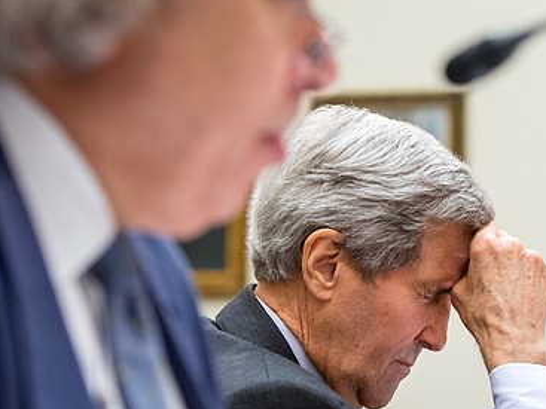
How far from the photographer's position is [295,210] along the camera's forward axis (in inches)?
96.4

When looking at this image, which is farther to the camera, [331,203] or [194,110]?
[331,203]

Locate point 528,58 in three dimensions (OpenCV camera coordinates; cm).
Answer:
(96, -55, 547)

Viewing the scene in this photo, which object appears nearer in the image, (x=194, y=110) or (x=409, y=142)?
(x=194, y=110)

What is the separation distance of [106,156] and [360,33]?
438cm

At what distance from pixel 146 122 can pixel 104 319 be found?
7.5 inches

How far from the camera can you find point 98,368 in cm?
126

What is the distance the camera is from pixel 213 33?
1301 mm

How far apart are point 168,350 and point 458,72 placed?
0.64 meters

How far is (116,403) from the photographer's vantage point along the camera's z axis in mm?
1298

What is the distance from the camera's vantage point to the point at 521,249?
247cm

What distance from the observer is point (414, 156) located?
94.8 inches

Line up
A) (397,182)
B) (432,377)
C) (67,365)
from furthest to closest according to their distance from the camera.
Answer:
(432,377) → (397,182) → (67,365)

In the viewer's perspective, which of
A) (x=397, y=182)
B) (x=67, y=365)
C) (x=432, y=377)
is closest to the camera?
(x=67, y=365)

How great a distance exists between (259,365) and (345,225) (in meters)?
0.31

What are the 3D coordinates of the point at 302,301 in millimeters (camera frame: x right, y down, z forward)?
(50, 161, 2438)

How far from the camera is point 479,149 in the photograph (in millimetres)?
5439

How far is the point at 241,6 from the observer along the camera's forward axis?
1318mm

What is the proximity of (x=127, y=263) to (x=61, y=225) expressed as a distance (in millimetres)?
172

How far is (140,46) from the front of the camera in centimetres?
126

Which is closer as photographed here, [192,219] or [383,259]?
[192,219]

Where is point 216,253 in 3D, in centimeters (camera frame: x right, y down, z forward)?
(-21, 19, 556)

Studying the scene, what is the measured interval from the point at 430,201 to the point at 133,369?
1139 mm
